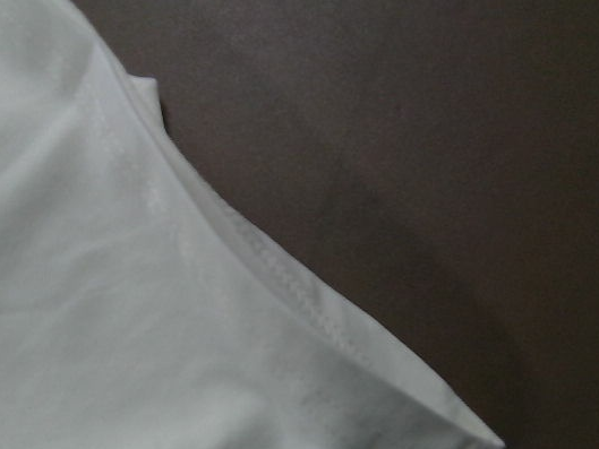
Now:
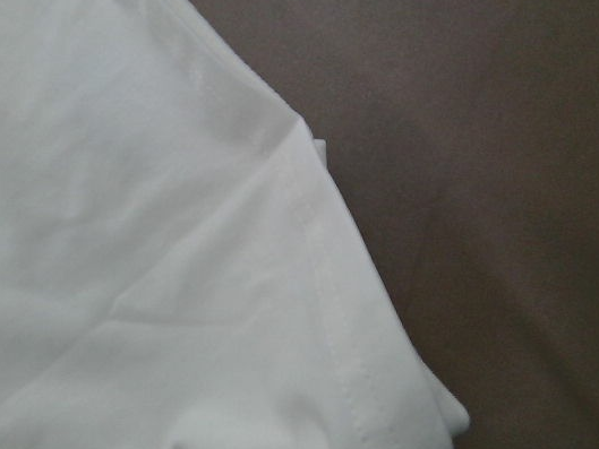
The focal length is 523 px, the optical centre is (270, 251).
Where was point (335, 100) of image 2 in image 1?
[203, 95]
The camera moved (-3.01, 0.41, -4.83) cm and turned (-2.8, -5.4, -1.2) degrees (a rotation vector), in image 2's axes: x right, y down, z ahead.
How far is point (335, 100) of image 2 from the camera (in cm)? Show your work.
Match in image 1: (203, 95)
Lens distortion: small
With the camera's turn undone = (203, 95) rotated by (2.8, 5.4, 1.2) degrees = (256, 67)
Parallax in x = 256 - 335 = -79 px
Pixels from centre = 256 - 270 = -14 px
Depth = (focal length * move right - pixels from centre * move ahead) / parallax = (523 * (-3.01) - (-14) * (-4.83)) / (-79) = (-1574.23 - 67.62) / (-79) = -1641.85 / (-79) = 20.8 cm
